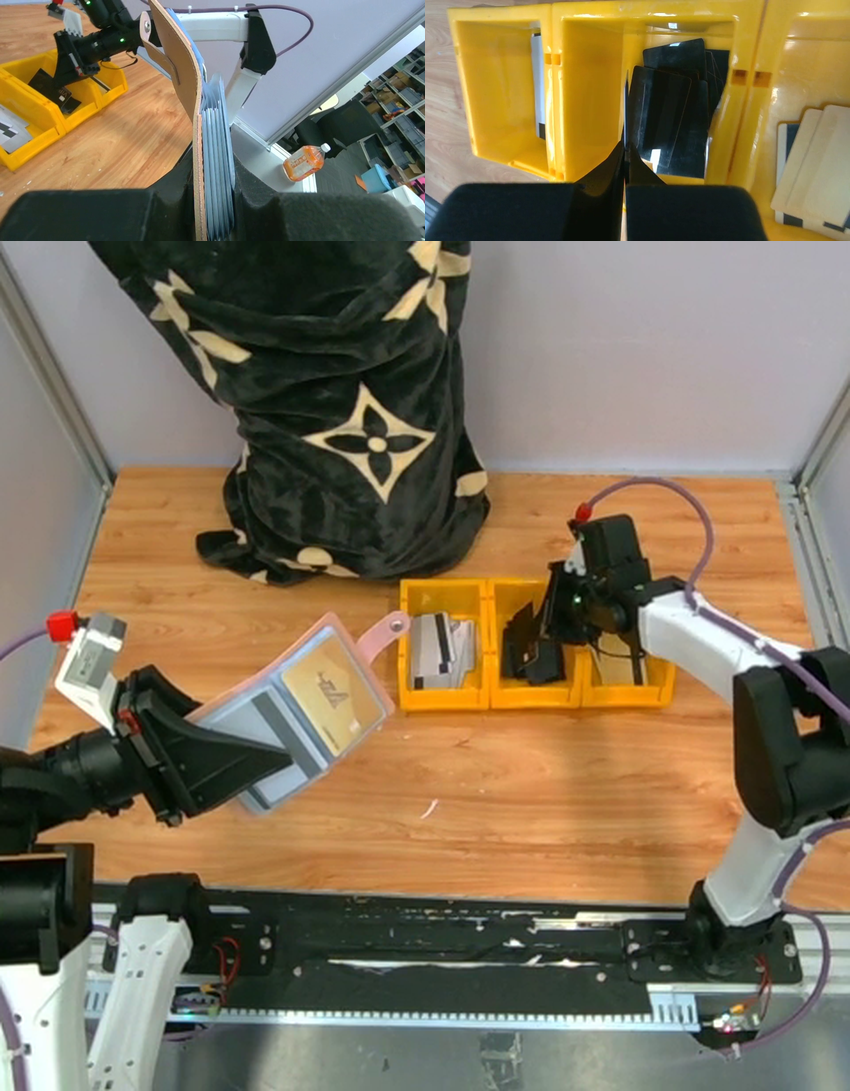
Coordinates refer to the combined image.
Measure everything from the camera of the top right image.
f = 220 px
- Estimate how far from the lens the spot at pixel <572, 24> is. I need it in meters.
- 0.139 m
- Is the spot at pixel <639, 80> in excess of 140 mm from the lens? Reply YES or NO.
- YES
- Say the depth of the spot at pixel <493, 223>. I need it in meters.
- 0.030 m
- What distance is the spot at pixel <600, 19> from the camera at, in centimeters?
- 12.4 cm
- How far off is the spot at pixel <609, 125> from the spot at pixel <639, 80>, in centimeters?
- 5.3 cm
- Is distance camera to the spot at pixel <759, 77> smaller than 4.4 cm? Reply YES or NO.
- NO
